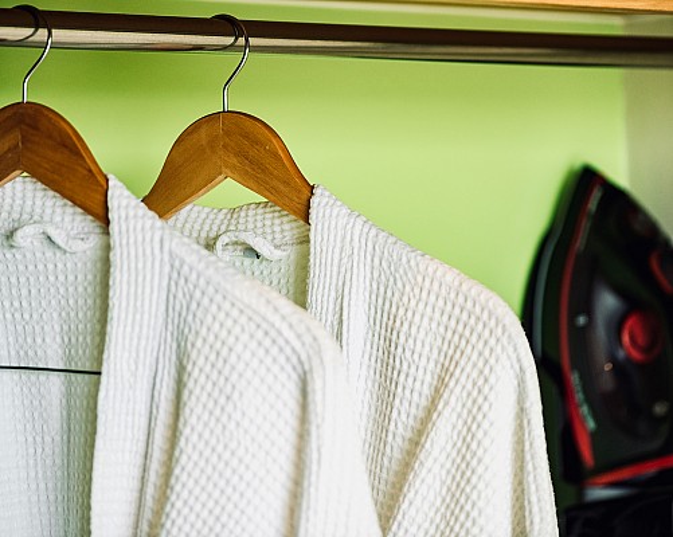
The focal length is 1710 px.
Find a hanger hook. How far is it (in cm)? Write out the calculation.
Pixel: (46, 49)
Edges: (27, 101), (38, 10)
Apparent span = sqrt((38 - 27)^2 + (101 - 10)^2) = 92 px
True span: about 6.7 cm
Distance from the camera = focal length * true span / apparent span = 1710 * 6.7 / 92 = 124.5 cm
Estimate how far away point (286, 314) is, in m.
1.18
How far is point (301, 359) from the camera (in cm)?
116.3
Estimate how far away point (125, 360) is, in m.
1.24
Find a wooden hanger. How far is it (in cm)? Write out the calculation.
Pixel: (229, 159)
Edges: (164, 164), (290, 156)
Apparent span = sqrt((290 - 164)^2 + (164 - 156)^2) = 126 px
True span: about 9.6 cm
Distance from the camera = focal length * true span / apparent span = 1710 * 9.6 / 126 = 130.3 cm
